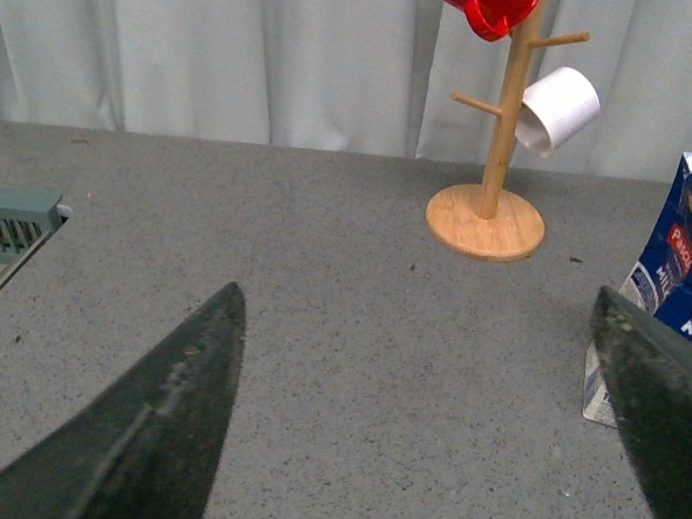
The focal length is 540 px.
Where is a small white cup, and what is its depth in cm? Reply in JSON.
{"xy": [560, 104], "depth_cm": 51.1}
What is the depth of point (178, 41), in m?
0.67
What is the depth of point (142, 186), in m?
0.64
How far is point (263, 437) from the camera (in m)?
0.38
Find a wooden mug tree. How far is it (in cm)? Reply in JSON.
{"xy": [482, 221], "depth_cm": 58.9}
